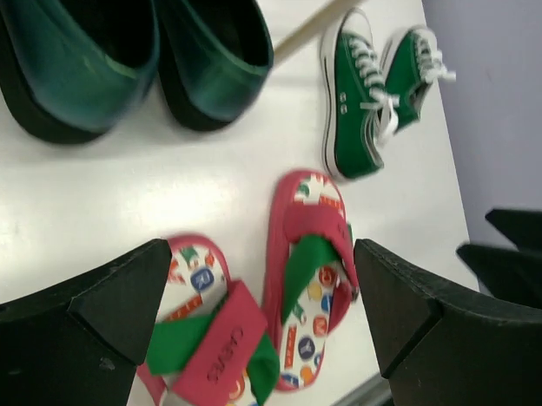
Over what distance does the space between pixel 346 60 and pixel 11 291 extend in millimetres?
452

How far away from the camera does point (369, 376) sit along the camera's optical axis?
1.558 feet

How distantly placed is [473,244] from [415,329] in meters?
0.182

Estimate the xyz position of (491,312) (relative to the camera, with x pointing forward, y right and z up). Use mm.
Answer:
(67, 44, -22)

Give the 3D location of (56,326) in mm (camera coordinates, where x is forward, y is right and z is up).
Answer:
(74, -47, -27)

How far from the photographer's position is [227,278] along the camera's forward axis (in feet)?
1.104

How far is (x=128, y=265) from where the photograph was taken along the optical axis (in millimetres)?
110

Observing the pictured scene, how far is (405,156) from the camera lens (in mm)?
587

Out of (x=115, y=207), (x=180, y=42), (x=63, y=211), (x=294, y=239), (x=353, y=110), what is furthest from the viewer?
(x=353, y=110)

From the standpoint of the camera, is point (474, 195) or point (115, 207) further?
point (474, 195)

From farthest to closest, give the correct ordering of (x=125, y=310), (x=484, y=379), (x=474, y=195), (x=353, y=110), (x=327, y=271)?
(x=474, y=195), (x=353, y=110), (x=327, y=271), (x=125, y=310), (x=484, y=379)

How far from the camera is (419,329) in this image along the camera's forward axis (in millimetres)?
83

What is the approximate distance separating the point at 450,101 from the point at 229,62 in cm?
63.6

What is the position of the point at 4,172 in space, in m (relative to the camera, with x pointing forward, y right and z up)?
(0.271, -0.213, 0.025)

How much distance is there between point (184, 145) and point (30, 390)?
0.312 m

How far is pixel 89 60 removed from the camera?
0.620ft

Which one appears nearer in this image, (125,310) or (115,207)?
(125,310)

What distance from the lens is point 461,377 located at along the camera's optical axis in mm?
66

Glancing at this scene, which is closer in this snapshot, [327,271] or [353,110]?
[327,271]

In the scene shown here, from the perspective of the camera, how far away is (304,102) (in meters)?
0.466

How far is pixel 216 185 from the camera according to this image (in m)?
0.376

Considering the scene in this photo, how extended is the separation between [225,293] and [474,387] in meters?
0.284

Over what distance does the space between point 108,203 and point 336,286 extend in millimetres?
268
